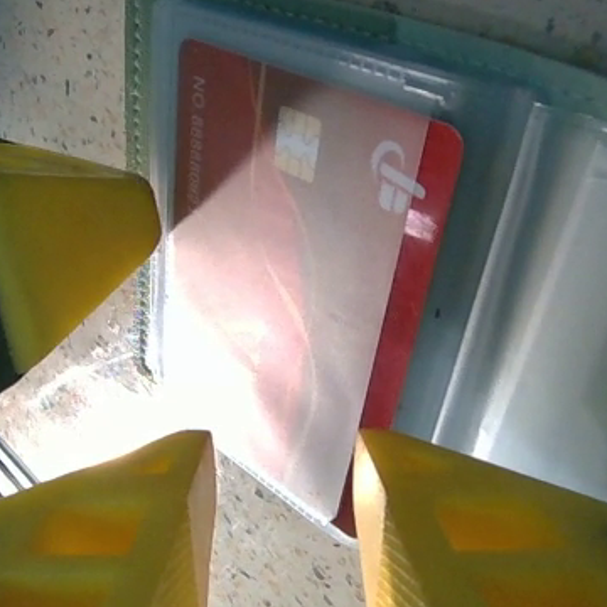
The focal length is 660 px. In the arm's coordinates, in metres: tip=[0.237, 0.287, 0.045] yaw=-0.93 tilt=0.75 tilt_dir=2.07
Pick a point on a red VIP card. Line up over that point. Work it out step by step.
Red VIP card: at (314, 186)
Spot straight below the gripper: (379, 389)
Gap right in the image ≈ -0.013 m
Gap up in the image ≈ 0.032 m
Image right, in the arm's axes = (cos(yaw), sin(yaw)) = (cos(-0.93), sin(-0.93)) = (0.598, -0.802)
Image up, in the arm's axes = (-sin(yaw), cos(yaw)) = (0.802, 0.598)
Move = gap right * image right + gap up * image up = -0.013 * (0.598, -0.802) + 0.032 * (0.802, 0.598) = (0.018, 0.030) m
New position = tip + move = (0.237, 0.287) + (0.018, 0.030) = (0.255, 0.317) m
Length of the move = sqrt(0.018^2 + 0.030^2) = 0.035 m
Already lined up (within 0.02 m)? 0.035 >= 0.02, so no
